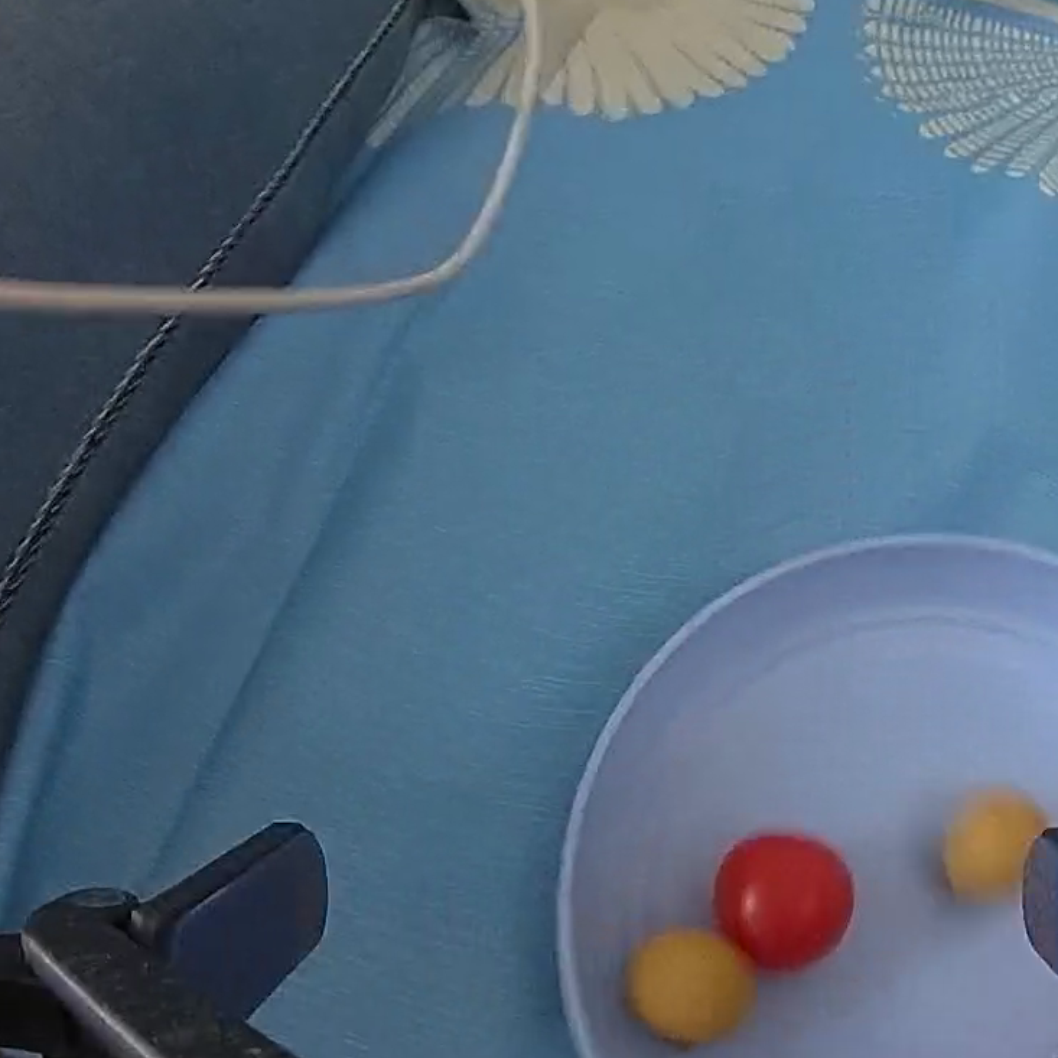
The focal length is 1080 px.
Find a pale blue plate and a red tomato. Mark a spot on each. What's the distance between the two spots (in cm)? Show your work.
Pale blue plate: at (843, 696), depth: about 25.6 cm
Red tomato: at (787, 891), depth: about 21.4 cm
Offset in the image plane: about 4.0 cm
Depth offset = 25.6 - 21.4 = 4.2 cm
Total distance = sqrt(offset in the image plane^2 + depth offset^2) = sqrt(4.0^2 + 4.2^2) = 5.8 cm
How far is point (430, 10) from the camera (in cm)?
39.9
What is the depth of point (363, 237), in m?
0.321
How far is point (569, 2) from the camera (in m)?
0.412
